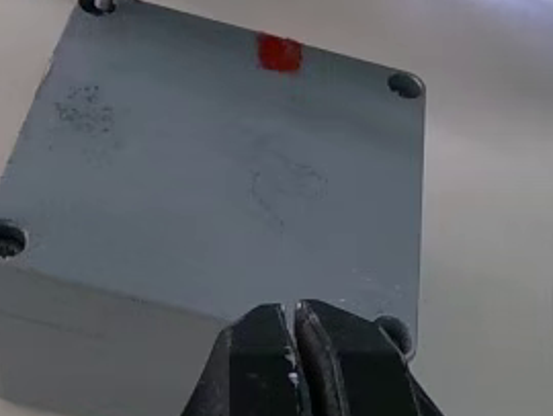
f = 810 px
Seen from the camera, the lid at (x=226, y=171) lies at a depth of 15.4 centimetres.
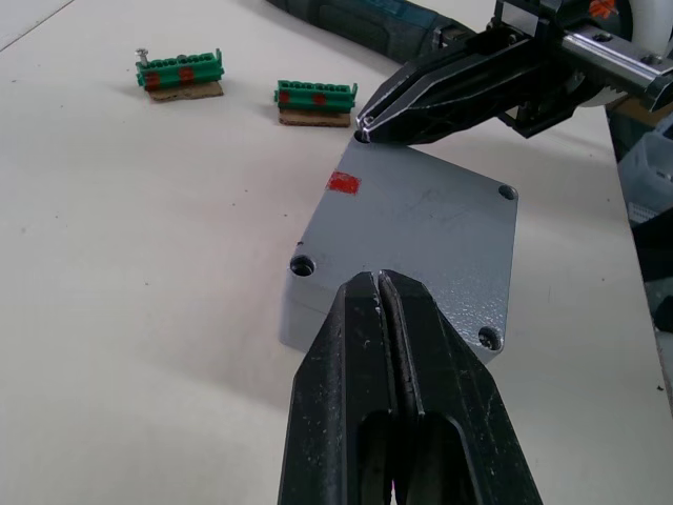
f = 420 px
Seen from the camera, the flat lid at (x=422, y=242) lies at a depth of 14.5 centimetres.
